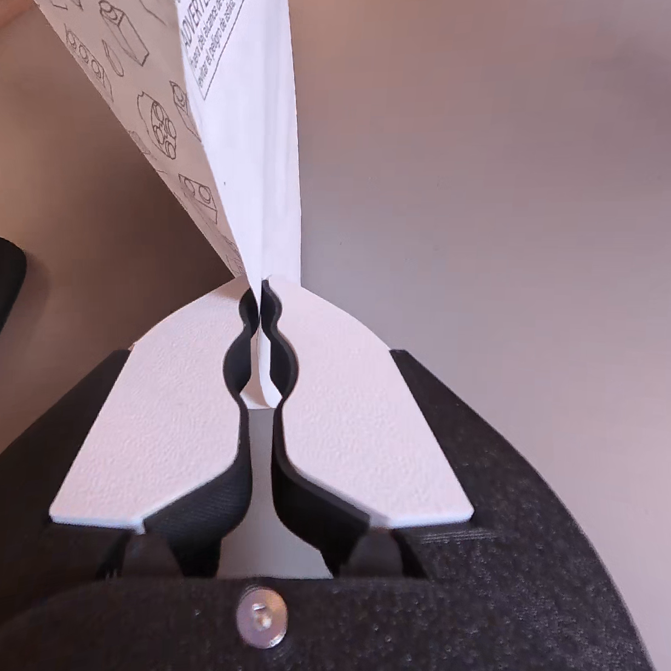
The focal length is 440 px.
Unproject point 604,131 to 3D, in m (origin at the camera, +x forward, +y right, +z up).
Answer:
(0.229, 0.124, 0.098)

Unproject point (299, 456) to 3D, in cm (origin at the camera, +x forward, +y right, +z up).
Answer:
(7.4, -0.7, -2.0)

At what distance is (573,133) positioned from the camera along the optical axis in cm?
23.3

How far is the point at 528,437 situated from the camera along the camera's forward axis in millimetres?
182

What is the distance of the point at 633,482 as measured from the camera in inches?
6.70

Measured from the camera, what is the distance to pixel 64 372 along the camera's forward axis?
9.47 inches

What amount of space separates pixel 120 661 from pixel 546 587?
0.170ft

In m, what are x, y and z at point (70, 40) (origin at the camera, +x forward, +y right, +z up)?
(0.079, -0.055, 0.061)

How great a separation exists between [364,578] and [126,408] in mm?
49

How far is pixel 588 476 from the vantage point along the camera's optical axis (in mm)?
173

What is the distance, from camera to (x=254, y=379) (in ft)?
0.678

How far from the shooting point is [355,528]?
6.9 centimetres

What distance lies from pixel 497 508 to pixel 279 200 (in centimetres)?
9.2

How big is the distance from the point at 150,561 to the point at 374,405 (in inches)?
1.79

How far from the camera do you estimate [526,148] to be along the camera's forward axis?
235 millimetres

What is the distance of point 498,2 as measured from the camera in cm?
28.5
